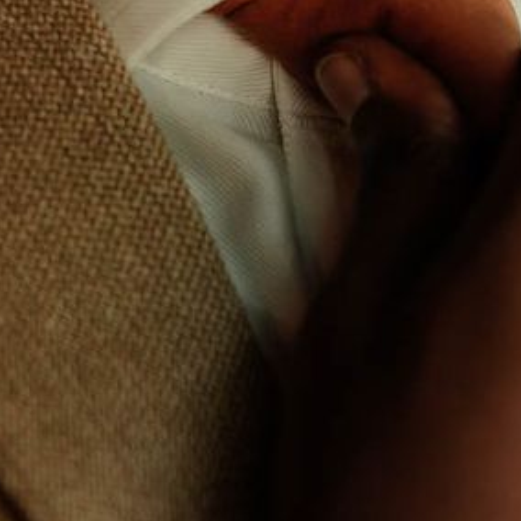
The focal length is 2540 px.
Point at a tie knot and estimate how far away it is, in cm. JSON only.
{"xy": [391, 15], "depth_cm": 44.7}
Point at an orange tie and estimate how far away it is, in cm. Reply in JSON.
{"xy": [481, 83], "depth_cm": 43.2}
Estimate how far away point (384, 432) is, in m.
0.395
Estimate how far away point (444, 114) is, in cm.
42.9
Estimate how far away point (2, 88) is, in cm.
43.8
